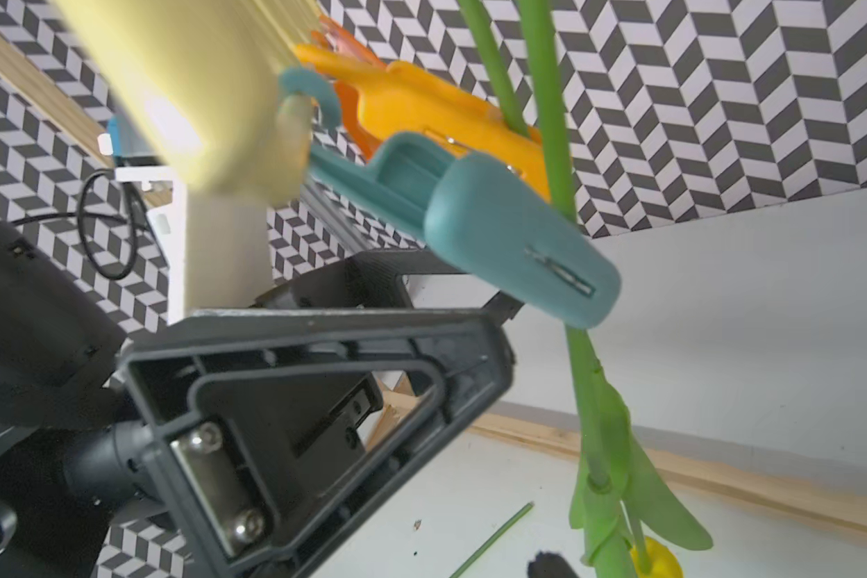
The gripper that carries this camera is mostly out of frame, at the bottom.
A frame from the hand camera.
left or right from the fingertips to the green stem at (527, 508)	right
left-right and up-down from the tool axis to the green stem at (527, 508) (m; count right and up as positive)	[0.125, -0.231]
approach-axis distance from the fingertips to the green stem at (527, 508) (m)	0.224
